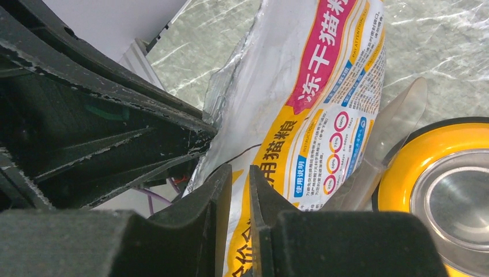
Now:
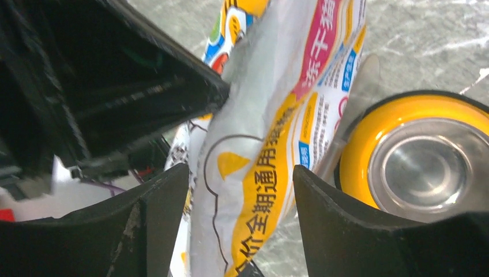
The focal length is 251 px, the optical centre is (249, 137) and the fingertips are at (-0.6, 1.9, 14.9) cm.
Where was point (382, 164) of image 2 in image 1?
[427, 193]
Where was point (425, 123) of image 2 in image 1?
[478, 154]
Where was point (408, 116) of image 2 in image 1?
[459, 144]
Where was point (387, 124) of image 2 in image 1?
[434, 151]
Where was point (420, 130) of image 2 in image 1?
[472, 161]
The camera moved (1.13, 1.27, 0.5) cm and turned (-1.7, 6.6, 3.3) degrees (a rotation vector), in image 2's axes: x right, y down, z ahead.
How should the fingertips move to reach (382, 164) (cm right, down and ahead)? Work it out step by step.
In image 1: (427, 193)
Lens distortion: small
Without the rotation = (427, 193) rotated by (1.7, -6.6, -3.3) degrees = (388, 173)
Disparity in y = 173 - 164 = 9 px, too small to triangulate
Estimated depth ≈ 32.9 cm
Right of the camera ≈ 17.7 cm
Down from the camera ≈ 3.5 cm
From the fingertips = (right, down, depth) - fingertips = (17.7, 3.5, 32.9) - (-0.6, 1.9, 14.9) = (18.3, 1.6, 18.0) cm
Between the fingers? no
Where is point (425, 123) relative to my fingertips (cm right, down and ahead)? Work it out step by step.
In image 1: (478, 154)
Lens distortion: small
Without the rotation = (478, 154) rotated by (1.7, -6.6, -3.3) degrees = (430, 134)
Disparity in y = 134 - 123 = 11 px
Pixels from centre = 134 - 137 = -3 px
Depth = (focal length × move down - pixels from centre × move ahead) / disparity = (251 × 1.27 - (-3) × 0.5) / 11 = (318.77 - (-1.5)) / 11 = 320.27 / 11 = 29.1 cm
Right of the camera ≈ 20.7 cm
Down from the camera ≈ -1.6 cm
From the fingertips = (right, down, depth) - fingertips = (20.7, -1.6, 29.1) - (-0.6, 1.9, 14.9) = (21.3, -3.5, 14.2) cm
Between the fingers? no
